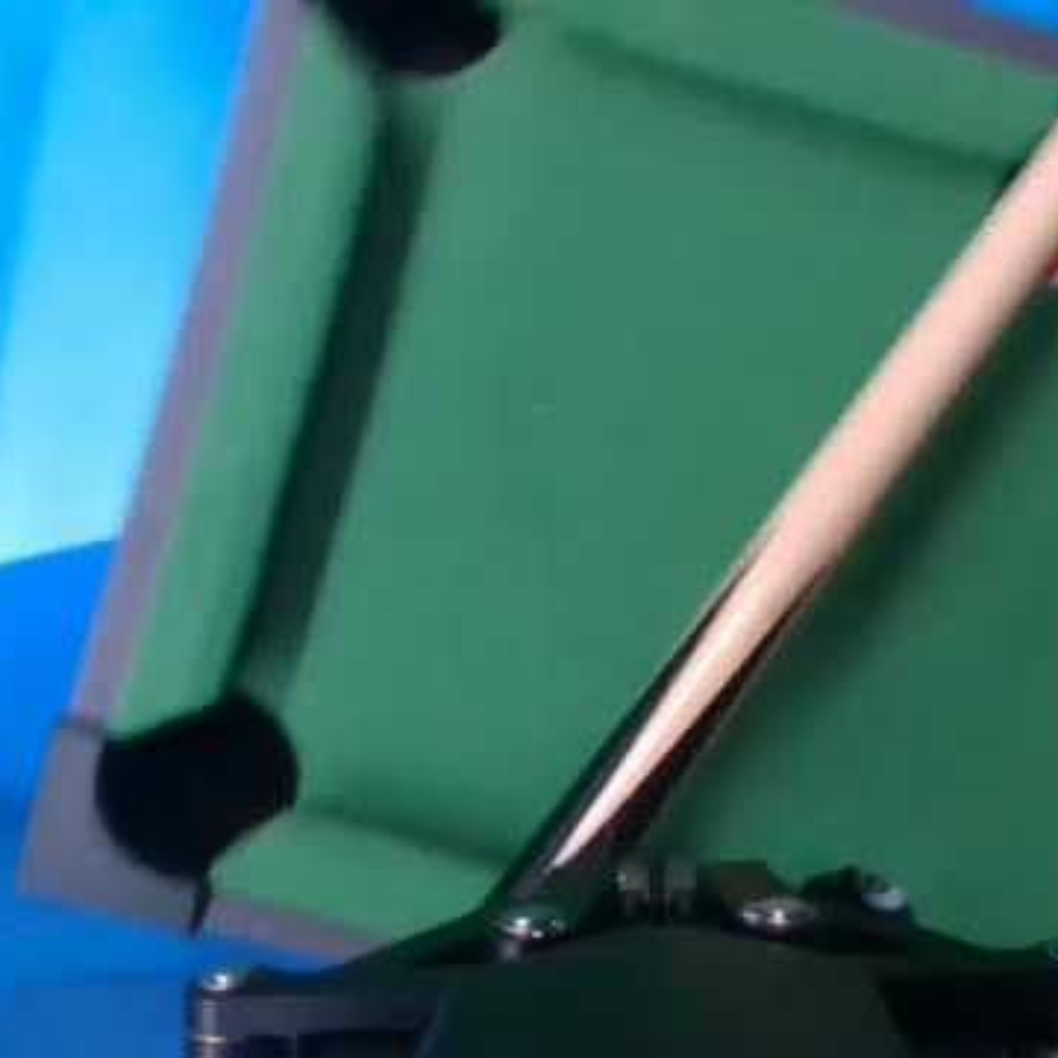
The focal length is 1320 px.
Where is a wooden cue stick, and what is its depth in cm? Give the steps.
Pixel: (962, 318)
Opposite edges: (852, 405), (916, 452)
Size in pixels = sqrt((916 - 852)^2 + (452 - 405)^2) = 79 px
True size: about 1.6 cm
Distance from the camera = focal length * true size / size in pixels = 1320 * 1.6 / 79 = 26.7 cm
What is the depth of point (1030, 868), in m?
0.302
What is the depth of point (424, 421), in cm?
29.1
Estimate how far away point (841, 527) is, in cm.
26.5
